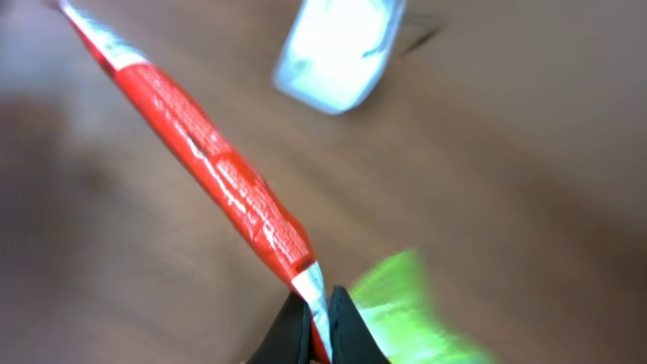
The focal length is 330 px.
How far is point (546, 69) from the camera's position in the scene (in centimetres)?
42.5

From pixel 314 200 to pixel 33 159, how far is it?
0.728 ft

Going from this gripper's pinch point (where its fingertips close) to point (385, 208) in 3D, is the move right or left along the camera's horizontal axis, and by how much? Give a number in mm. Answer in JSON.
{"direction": "right", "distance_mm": 70}

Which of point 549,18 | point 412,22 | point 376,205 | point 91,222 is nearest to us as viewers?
point 91,222

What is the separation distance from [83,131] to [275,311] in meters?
0.21

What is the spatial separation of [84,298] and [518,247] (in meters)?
0.46

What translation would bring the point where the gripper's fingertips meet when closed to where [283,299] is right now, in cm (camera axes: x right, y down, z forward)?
(-3.0, 6.3, 17.4)

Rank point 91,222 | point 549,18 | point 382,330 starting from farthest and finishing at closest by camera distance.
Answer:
point 549,18
point 382,330
point 91,222

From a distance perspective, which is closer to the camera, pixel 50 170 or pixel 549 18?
pixel 50 170

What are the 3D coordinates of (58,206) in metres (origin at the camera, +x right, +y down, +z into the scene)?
(-0.186, 0.018, 0.230)

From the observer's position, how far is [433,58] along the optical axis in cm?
47.8

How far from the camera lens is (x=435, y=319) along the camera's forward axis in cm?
32.1

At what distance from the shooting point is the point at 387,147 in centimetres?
39.0

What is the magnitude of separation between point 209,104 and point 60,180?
0.14 m

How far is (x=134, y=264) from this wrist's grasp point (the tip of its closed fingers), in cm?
19.6

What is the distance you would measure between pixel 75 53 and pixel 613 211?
77.4cm

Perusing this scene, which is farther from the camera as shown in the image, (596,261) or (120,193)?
(596,261)

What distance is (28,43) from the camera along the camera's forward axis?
0.27 meters

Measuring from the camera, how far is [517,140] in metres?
0.51

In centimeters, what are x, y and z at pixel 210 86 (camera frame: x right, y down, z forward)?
(-10.8, -9.3, 32.2)

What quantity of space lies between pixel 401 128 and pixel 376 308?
221 millimetres

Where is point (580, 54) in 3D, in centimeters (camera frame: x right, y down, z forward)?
(31.8, -15.6, 39.6)

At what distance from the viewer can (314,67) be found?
0.33 m

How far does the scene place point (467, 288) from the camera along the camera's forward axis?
1.161 ft

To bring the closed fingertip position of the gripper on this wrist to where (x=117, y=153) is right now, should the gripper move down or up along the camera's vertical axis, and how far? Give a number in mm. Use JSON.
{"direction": "up", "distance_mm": 57}

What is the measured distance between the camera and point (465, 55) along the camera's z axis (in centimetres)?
45.5

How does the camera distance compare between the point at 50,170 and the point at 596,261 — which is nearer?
the point at 50,170
